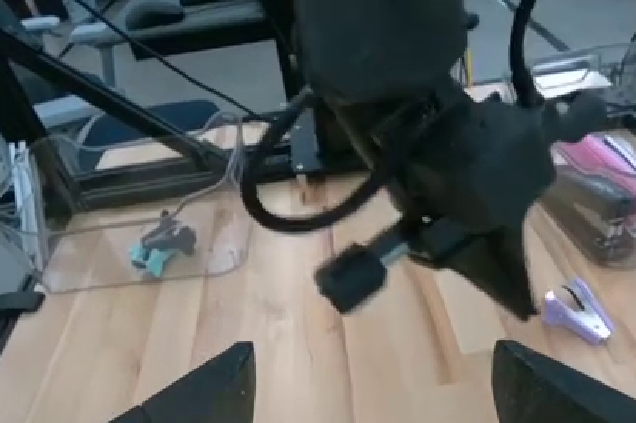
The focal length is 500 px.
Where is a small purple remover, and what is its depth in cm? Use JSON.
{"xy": [579, 311], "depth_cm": 42.4}
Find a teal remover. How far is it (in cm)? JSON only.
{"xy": [167, 242], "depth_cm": 53.4}
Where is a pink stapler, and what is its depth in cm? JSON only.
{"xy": [609, 165], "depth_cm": 48.5}
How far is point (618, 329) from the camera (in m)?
0.409
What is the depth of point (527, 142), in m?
0.214
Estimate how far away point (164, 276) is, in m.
0.535
